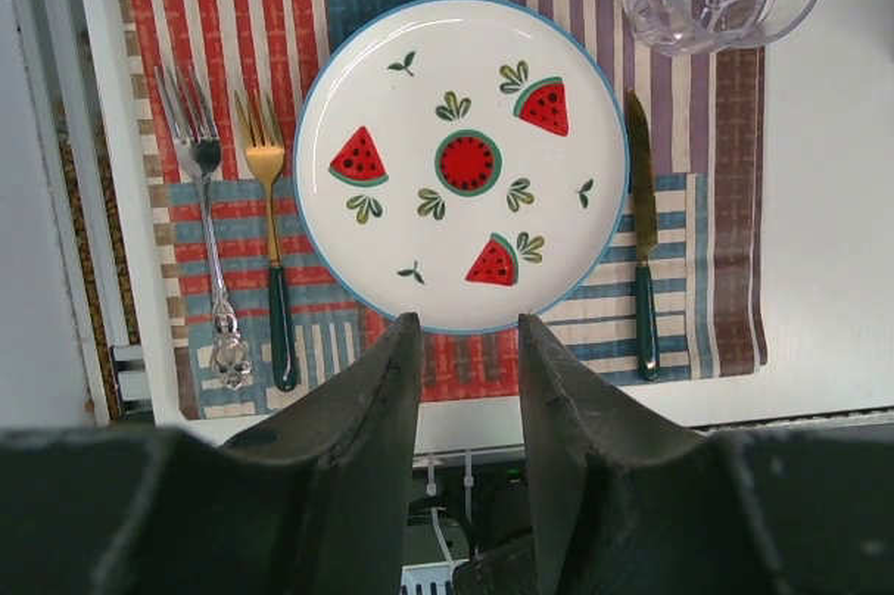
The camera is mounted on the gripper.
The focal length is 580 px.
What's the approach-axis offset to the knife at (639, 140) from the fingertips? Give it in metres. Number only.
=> 0.216
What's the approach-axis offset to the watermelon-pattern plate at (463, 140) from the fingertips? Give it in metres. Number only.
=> 0.205
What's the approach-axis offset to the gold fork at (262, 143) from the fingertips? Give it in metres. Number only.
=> 0.198
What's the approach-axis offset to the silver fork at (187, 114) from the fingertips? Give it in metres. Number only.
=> 0.206
